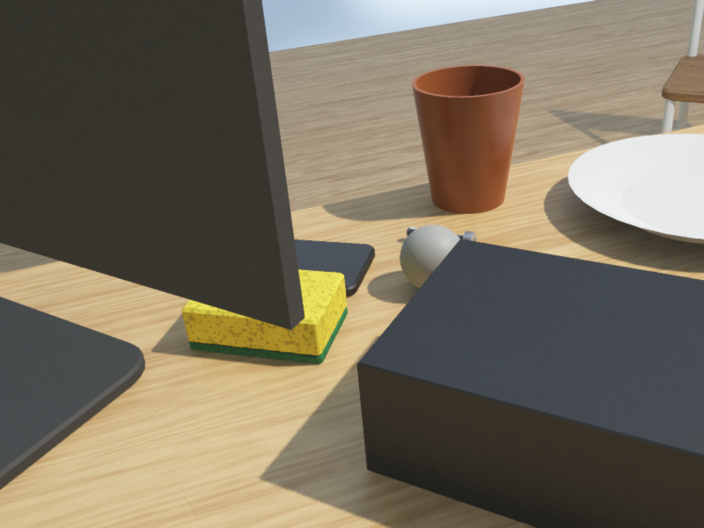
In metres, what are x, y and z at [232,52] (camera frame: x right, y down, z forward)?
(-0.033, -0.058, 0.202)

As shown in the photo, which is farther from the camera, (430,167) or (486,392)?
(430,167)

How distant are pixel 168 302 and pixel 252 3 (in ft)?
1.198

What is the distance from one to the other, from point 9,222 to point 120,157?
0.090m

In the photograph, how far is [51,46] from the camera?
241mm

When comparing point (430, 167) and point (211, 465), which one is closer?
point (211, 465)

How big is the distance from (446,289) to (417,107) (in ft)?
0.813

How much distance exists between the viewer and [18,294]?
559 mm

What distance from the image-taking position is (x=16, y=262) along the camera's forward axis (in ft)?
8.275

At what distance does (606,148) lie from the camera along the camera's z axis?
0.653 metres

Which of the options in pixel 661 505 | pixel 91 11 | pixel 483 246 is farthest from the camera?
pixel 483 246

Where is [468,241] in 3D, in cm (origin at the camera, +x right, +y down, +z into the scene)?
(6.8, -1.3, 43.1)

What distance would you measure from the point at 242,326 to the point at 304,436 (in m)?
0.088

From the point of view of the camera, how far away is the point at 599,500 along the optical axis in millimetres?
307

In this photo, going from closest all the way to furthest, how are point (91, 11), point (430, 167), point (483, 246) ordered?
point (91, 11)
point (483, 246)
point (430, 167)

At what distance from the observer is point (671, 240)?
1.801 feet

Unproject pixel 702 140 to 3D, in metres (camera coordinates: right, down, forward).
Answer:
(0.312, -0.110, 0.654)

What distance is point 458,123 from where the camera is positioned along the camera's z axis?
56.7cm

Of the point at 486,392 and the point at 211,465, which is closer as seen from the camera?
the point at 486,392

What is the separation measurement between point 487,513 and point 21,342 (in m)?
0.320

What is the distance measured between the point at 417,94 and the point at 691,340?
317mm

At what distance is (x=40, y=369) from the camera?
1.493ft

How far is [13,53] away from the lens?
25.3cm
